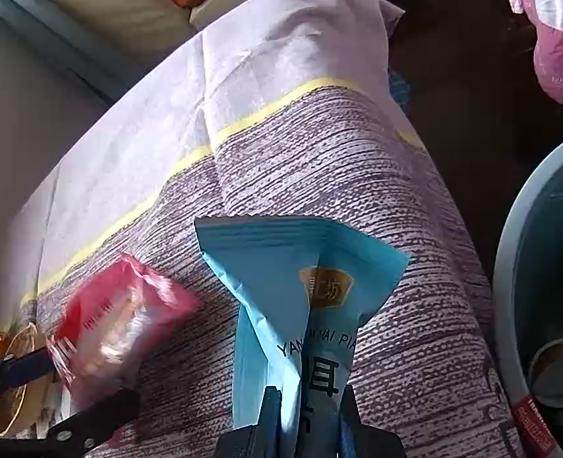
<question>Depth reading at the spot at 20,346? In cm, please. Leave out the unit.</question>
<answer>31.6</answer>
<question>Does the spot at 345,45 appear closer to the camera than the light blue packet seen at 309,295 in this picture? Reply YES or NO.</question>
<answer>NO</answer>
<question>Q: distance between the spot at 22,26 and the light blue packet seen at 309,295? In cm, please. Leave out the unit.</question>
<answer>111.8</answer>
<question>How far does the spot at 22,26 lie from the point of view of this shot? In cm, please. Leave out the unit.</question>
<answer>79.8</answer>
